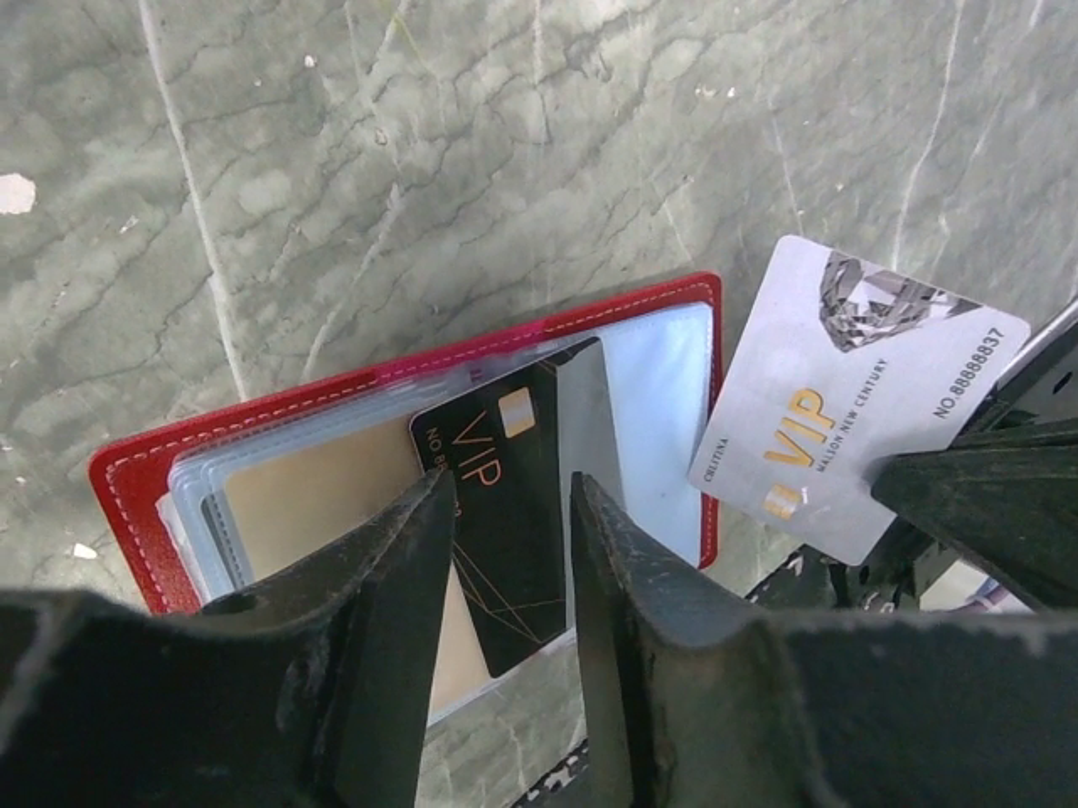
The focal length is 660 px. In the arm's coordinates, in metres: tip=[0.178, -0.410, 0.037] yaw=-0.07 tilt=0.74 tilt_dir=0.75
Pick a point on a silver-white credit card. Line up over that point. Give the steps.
Silver-white credit card: pixel (863, 366)
Going straight down, the gripper lands at: (511, 467)
Error right in the picture ≈ 0.072 m
Error up in the picture ≈ 0.024 m
Picture right, in the arm's axes = (cos(yaw), sin(yaw)) = (cos(-0.07), sin(-0.07)) = (0.998, -0.070)
Picture up, in the arm's axes = (-sin(yaw), cos(yaw)) = (0.070, 0.998)
Move = error right * picture right + error up * picture up = 0.072 * (0.998, -0.070) + 0.024 * (0.070, 0.998) = (0.074, 0.019) m
New position = tip + move = (0.178, -0.410) + (0.074, 0.019) = (0.252, -0.391) m
Length of the move = sqrt(0.074^2 + 0.019^2) = 0.076 m
Lined up before moving (within 0.02 m)? 0.076 >= 0.02, so no
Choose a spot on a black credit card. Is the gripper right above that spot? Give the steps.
Black credit card: pixel (496, 433)
Going straight down, the gripper lands at: (511, 467)
Error right in the picture ≈ -0.004 m
Error up in the picture ≈ 0.010 m
Picture right, in the arm's axes = (cos(yaw), sin(yaw)) = (cos(-0.07), sin(-0.07)) = (0.998, -0.070)
Picture up, in the arm's axes = (-sin(yaw), cos(yaw)) = (0.070, 0.998)
Move = error right * picture right + error up * picture up = -0.004 * (0.998, -0.070) + 0.010 * (0.070, 0.998) = (-0.003, 0.010) m
New position = tip + move = (0.178, -0.410) + (-0.003, 0.010) = (0.175, -0.400) m
Length of the move = sqrt((-0.003)^2 + 0.010^2) = 0.010 m
Lined up (within 0.02 m)? 0.010 < 0.02, so yes
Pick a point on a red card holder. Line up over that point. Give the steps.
Red card holder: pixel (128, 470)
Going straight down, the gripper lands at: (511, 467)
Error right in the picture ≈ -0.079 m
Error up in the picture ≈ 0.013 m
Picture right, in the arm's axes = (cos(yaw), sin(yaw)) = (cos(-0.07), sin(-0.07)) = (0.998, -0.070)
Picture up, in the arm's axes = (-sin(yaw), cos(yaw)) = (0.070, 0.998)
Move = error right * picture right + error up * picture up = -0.079 * (0.998, -0.070) + 0.013 * (0.070, 0.998) = (-0.078, 0.019) m
New position = tip + move = (0.178, -0.410) + (-0.078, 0.019) = (0.100, -0.391) m
Length of the move = sqrt((-0.078)^2 + 0.019^2) = 0.080 m
Lined up before moving (within 0.02 m)? 0.080 >= 0.02, so no
